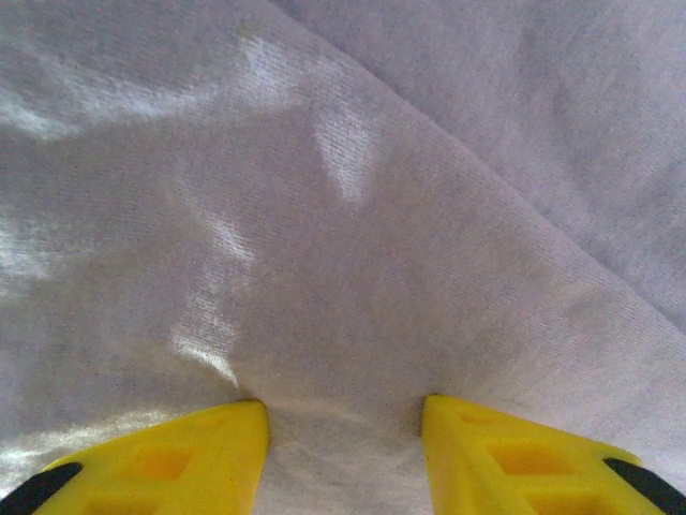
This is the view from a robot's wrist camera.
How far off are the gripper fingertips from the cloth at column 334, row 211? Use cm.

About 4.8 centimetres from the cloth at column 334, row 211.

